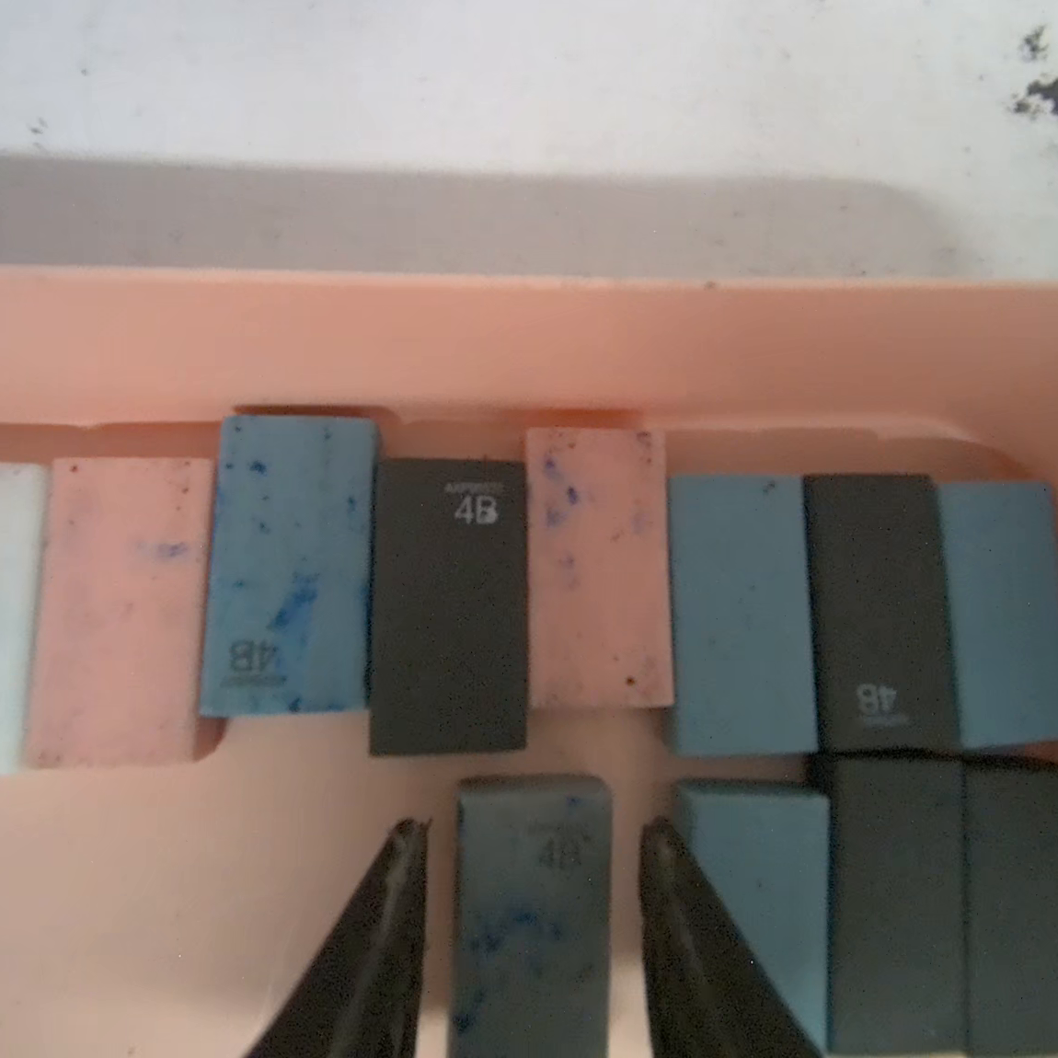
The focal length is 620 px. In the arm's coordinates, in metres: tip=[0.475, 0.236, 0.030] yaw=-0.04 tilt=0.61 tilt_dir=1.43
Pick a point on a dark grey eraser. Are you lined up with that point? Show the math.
Dark grey eraser: pixel (534, 911)
Where the gripper would land if lowered vertically: (537, 854)
Error right in the image: about -0.001 m
Error up in the image: about -0.006 m
Image right, in the arm's axes = (cos(yaw), sin(yaw)) = (cos(-0.04), sin(-0.04)) = (0.999, -0.040)
Image up, in the arm's axes = (-sin(yaw), cos(yaw)) = (0.040, 0.999)
Move = error right * image right + error up * image up = -0.001 * (0.999, -0.040) + (-0.006) * (0.040, 0.999) = (-0.001, -0.006) m
New position = tip + move = (0.475, 0.236) + (-0.001, -0.006) = (0.474, 0.230) m
Distance to move = sqrt((-0.001)^2 + (-0.006)^2) = 0.006 m
Lined up (within 0.02 m)? 0.006 < 0.02, so yes
